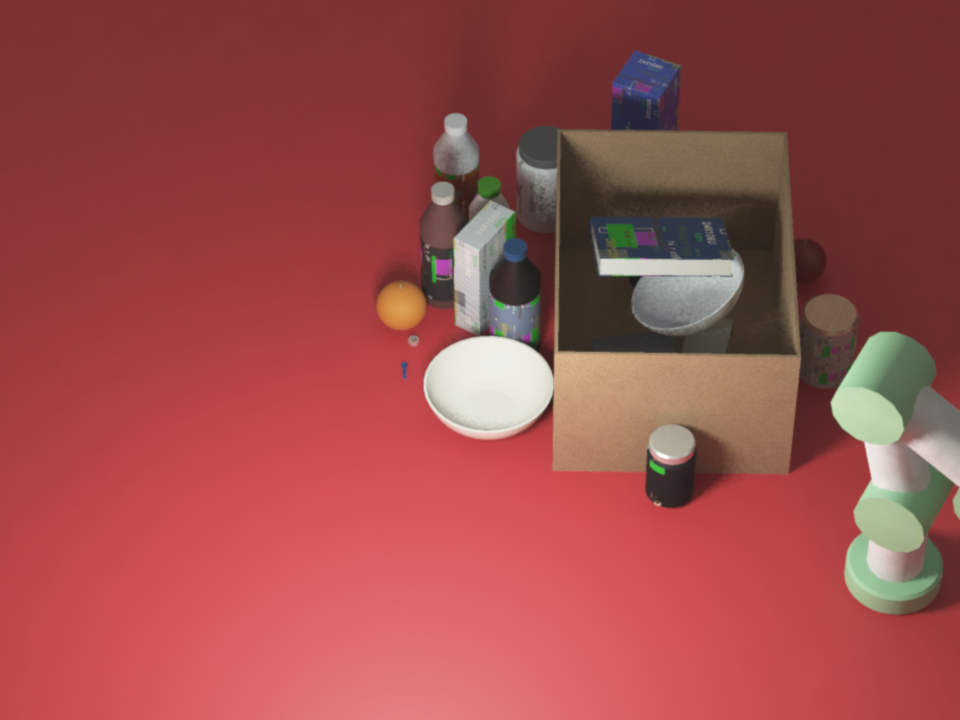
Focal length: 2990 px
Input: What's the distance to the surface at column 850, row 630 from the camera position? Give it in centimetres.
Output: roughly 364 cm
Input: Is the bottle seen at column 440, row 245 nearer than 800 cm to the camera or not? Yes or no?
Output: yes
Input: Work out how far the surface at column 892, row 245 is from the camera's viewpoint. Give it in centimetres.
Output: roughly 408 cm
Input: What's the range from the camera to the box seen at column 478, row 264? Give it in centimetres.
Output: roughly 387 cm
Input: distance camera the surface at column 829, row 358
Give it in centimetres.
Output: roughly 386 cm
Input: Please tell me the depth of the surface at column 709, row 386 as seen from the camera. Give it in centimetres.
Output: roughly 369 cm
